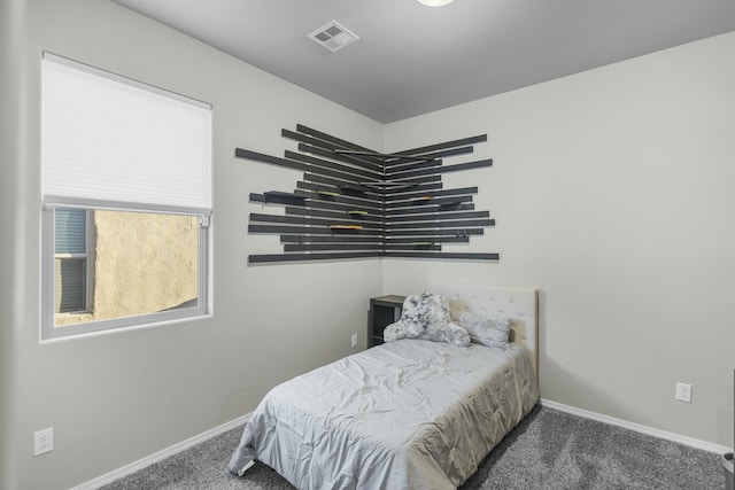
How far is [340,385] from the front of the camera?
219 cm

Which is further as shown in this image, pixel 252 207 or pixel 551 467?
pixel 252 207

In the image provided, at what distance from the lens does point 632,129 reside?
107 inches

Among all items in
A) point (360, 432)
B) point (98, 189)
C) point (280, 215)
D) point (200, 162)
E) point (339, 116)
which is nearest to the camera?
point (360, 432)

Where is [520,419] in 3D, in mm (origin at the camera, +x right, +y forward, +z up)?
(1126, 2688, -1282)

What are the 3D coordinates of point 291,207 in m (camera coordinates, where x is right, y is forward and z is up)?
(-0.65, 3.11, 0.32)

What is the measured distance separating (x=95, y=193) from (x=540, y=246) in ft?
10.4

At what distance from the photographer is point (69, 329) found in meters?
2.01

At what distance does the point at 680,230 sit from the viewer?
2533 millimetres

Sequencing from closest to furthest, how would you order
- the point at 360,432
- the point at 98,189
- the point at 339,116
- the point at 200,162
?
the point at 360,432 < the point at 98,189 < the point at 200,162 < the point at 339,116

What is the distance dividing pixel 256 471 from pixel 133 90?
241 cm

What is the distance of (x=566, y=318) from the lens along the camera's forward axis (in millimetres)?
2975

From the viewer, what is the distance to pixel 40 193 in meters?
1.88

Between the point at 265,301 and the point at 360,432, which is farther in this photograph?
the point at 265,301

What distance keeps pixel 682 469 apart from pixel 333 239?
2.96 m

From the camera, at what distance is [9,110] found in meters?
0.25

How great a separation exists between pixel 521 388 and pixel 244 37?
320 cm

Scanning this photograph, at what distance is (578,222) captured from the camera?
9.61ft

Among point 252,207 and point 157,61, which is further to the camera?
point 252,207

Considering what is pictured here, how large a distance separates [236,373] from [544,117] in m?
3.23

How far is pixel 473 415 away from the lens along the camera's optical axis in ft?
6.90

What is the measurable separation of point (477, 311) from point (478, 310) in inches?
0.6

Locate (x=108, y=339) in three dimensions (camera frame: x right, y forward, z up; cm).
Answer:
(-148, 209, -54)
